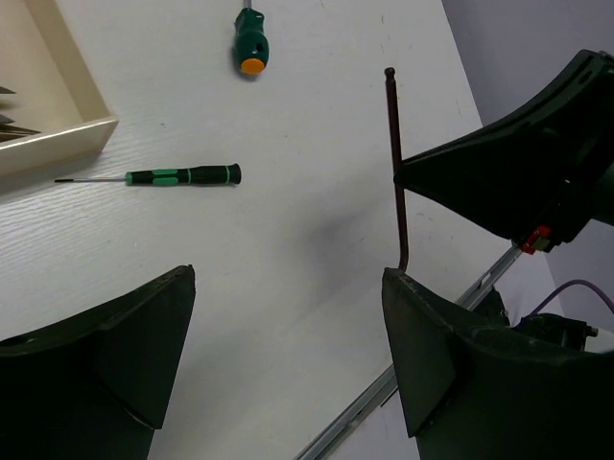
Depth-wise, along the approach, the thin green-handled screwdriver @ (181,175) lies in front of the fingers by 0.159m.
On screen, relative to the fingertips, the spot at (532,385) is lower.
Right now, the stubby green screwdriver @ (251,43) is 0.283m from the gripper tips.
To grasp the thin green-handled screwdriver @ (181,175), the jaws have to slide left.
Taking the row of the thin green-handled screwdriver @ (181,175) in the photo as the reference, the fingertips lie below it.
